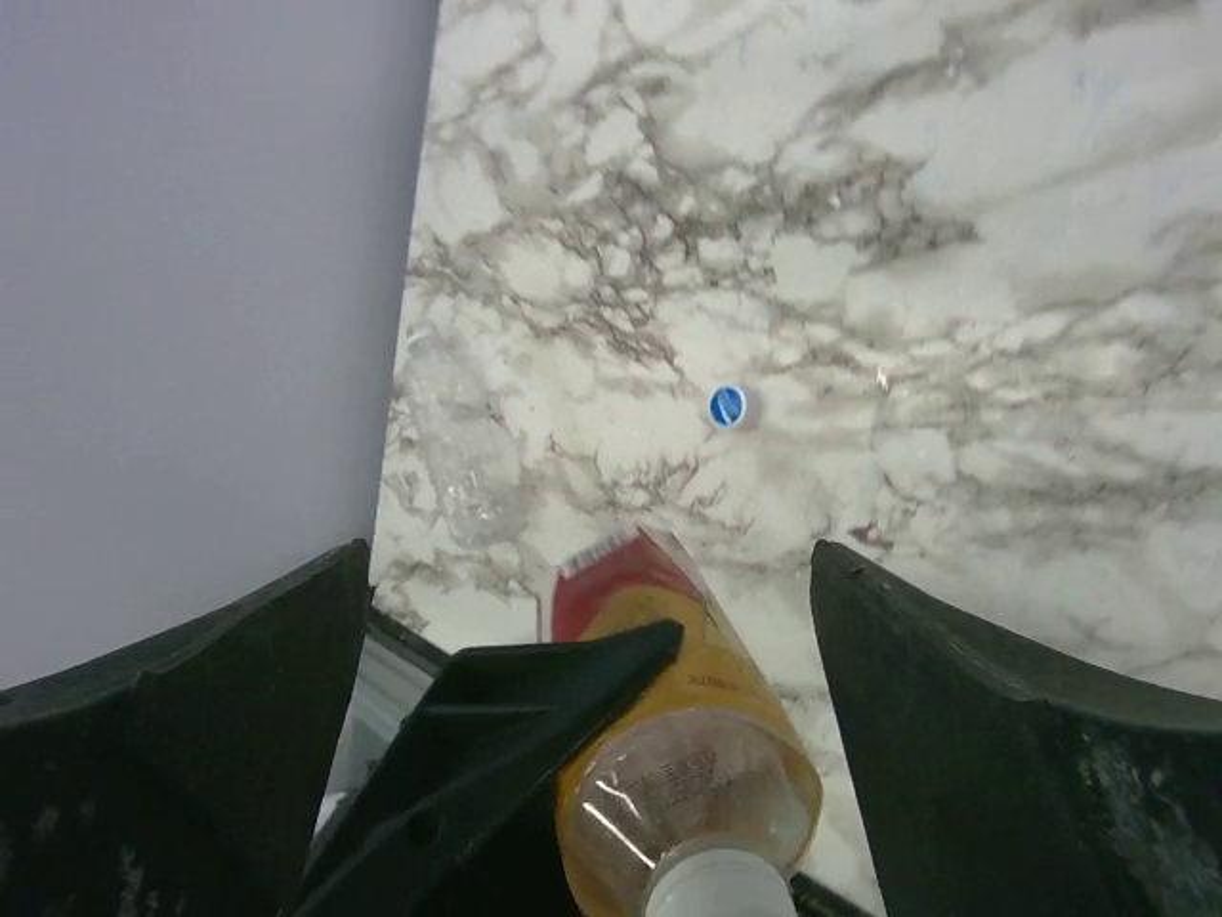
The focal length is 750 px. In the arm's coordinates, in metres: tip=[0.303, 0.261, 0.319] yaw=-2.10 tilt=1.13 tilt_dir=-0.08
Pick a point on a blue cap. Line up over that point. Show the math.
Blue cap: at (728, 405)
Spot straight below the gripper: (1021, 534)
Offset right in the picture ≈ -0.161 m
Offset up in the picture ≈ 0.082 m
Picture right, in the arm's axes = (cos(yaw), sin(yaw)) = (cos(-2.10), sin(-2.10)) = (-0.505, -0.863)
Picture up, in the arm's axes = (-sin(yaw), cos(yaw)) = (0.863, -0.505)
Move = offset right · picture right + offset up · picture up = -0.161 · (-0.505, -0.863) + 0.082 · (0.863, -0.505) = (0.152, 0.098) m
New position = tip + move = (0.303, 0.261) + (0.152, 0.098) = (0.455, 0.359) m
Length of the move = √(0.152² + 0.098²) = 0.181 m
Lined up before the move (within 0.02 m)? 0.181 ≥ 0.02, so no
